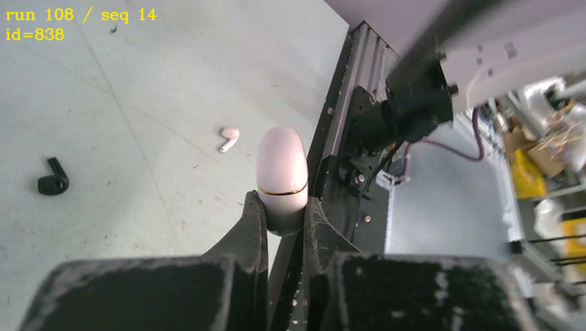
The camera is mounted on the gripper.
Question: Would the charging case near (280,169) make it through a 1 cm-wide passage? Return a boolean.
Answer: False

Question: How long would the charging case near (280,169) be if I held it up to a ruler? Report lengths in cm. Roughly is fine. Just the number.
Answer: 5

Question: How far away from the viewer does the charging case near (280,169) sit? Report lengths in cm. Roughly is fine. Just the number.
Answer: 12

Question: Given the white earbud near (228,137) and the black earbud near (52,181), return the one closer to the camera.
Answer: black earbud

